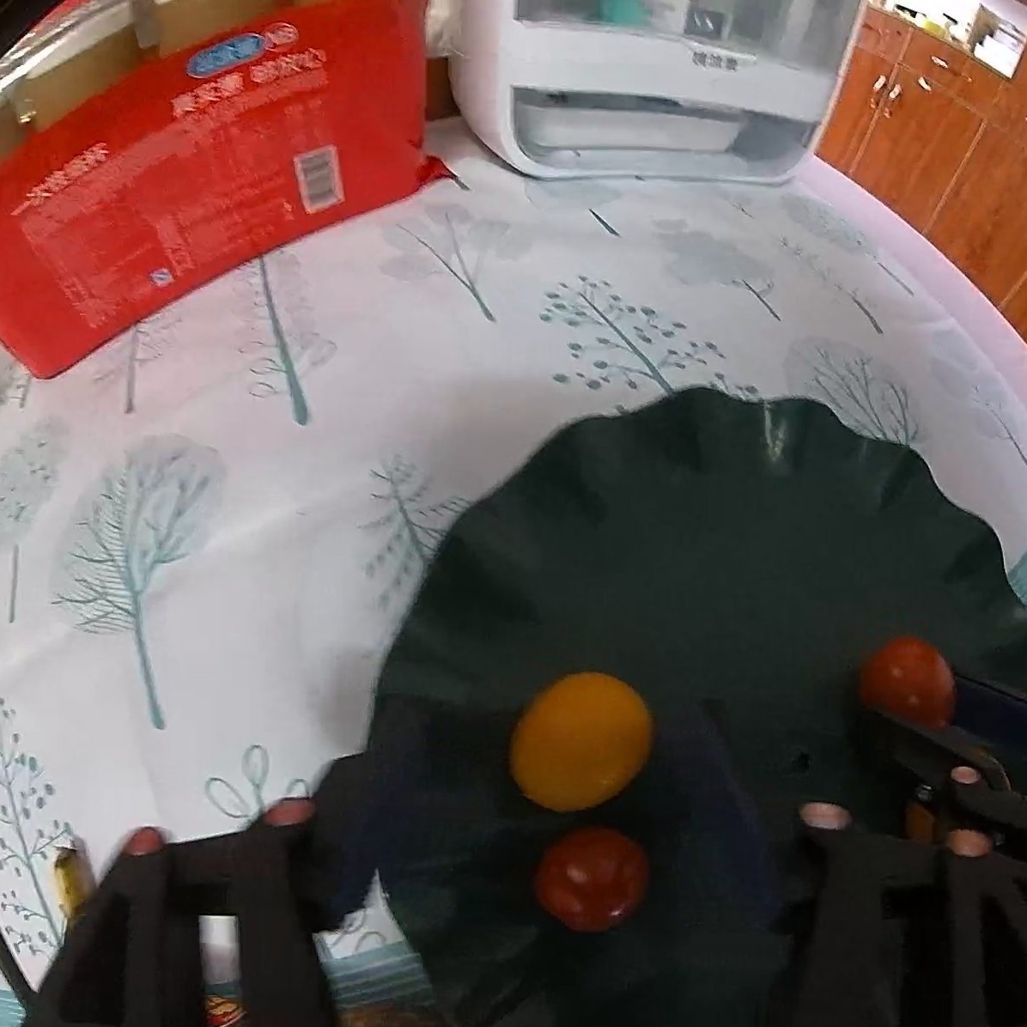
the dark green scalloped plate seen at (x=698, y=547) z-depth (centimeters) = 16.2
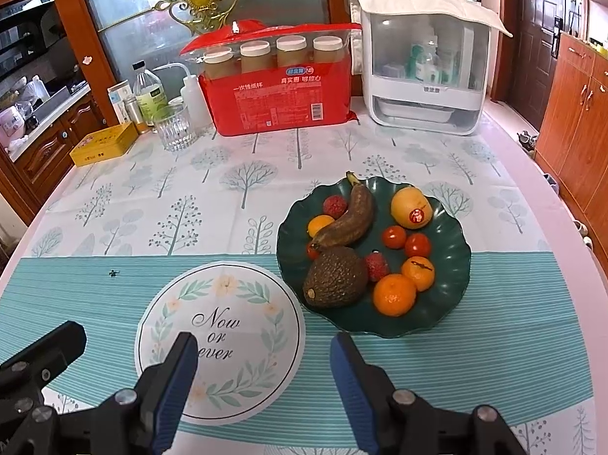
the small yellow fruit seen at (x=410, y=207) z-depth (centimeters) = 33.3
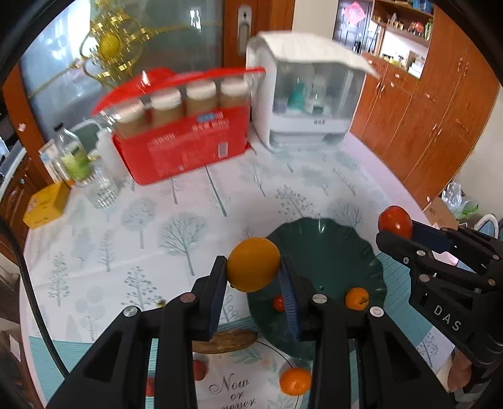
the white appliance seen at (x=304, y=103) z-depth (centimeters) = 38.0
